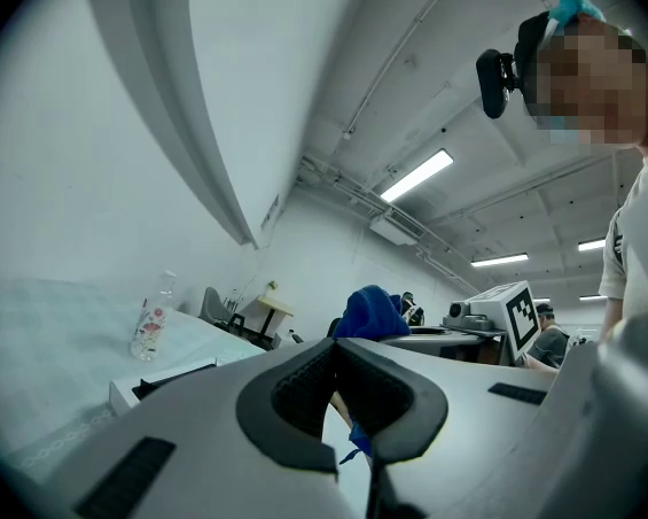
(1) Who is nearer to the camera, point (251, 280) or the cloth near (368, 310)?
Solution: The cloth near (368, 310), it seems.
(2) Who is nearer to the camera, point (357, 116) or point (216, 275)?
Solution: Point (357, 116), it seems.
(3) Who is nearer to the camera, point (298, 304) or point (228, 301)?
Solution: Point (228, 301), it seems.
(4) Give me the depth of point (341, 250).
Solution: That's 3.45 m.
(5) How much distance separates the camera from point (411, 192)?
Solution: Depth: 2.83 m.
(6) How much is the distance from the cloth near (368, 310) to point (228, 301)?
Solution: Close to 2.94 m.
